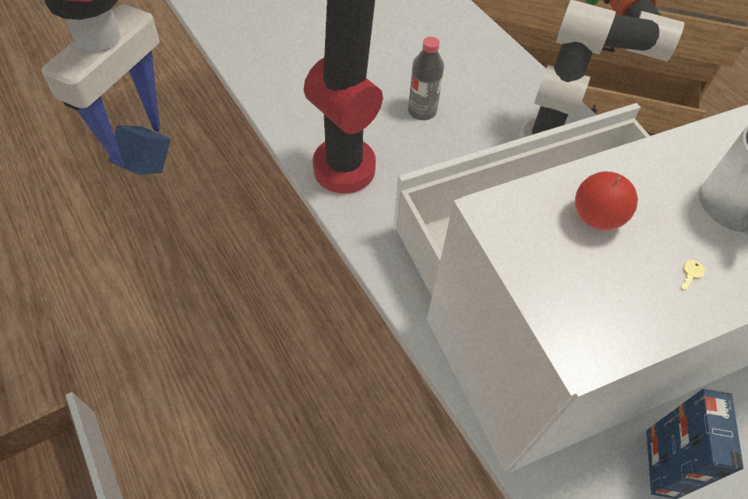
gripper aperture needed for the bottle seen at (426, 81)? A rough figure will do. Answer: About 0.06 m.
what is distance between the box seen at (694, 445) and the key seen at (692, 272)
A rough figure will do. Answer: I'd say 0.23 m.
